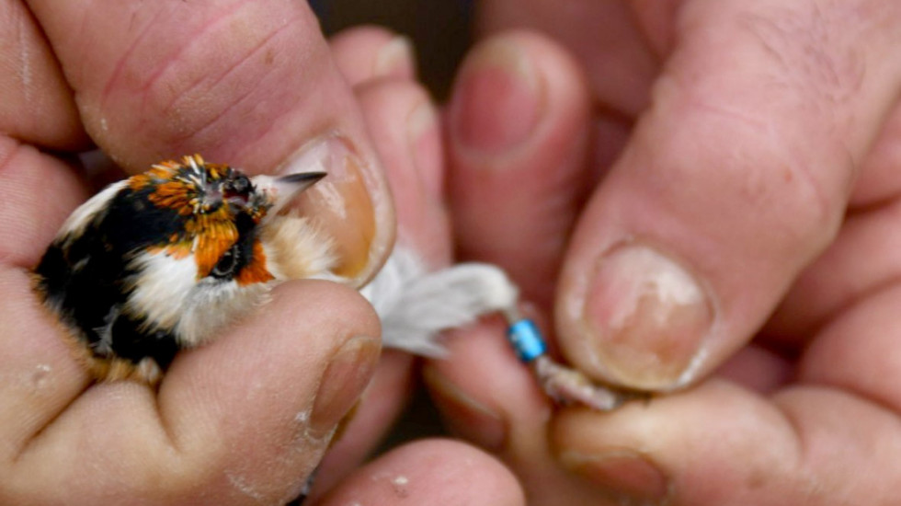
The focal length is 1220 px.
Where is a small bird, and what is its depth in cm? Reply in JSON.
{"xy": [232, 265], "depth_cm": 13.8}
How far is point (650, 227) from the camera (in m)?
0.17
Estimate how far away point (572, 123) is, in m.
0.20
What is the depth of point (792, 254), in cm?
16.4
